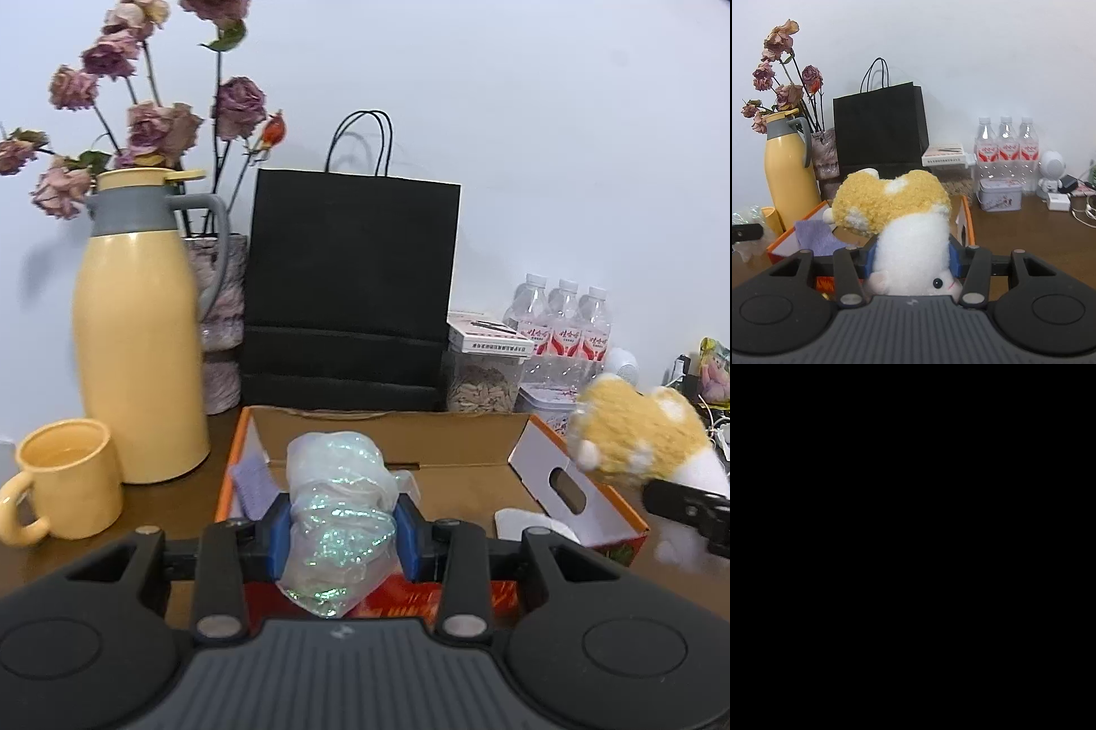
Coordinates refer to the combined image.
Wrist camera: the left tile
> If I'm looking through this camera, how far away is the shimmery plastic bag @ x=337, y=516 (inches)? Roughly is fine. Leave out the unit.
5
> Tell me if the brown wooden table @ x=174, y=506 is farther away than the yellow-and-white plush toy @ x=640, y=436.
Yes.
> depth from camera for the spot at pixel x=410, y=351
Measure in inches. Roughly is fine. Leave out the unit.
21
> How far is it from the yellow mug @ x=63, y=478 over to the spot at pixel x=450, y=621 (inches)? Roughly is fine. Leave out the unit.
13
> camera distance: the tall yellow thermos jug @ x=138, y=348 less than the yellow mug @ x=63, y=478?
No.
> The spot at pixel x=527, y=303 and the open red-and-orange cardboard box @ x=576, y=506: which one is nearer to the camera?
open red-and-orange cardboard box @ x=576, y=506
> Verify: the purple cloth @ x=254, y=483 has smaller depth from the camera than the spot at pixel x=223, y=676.
No.
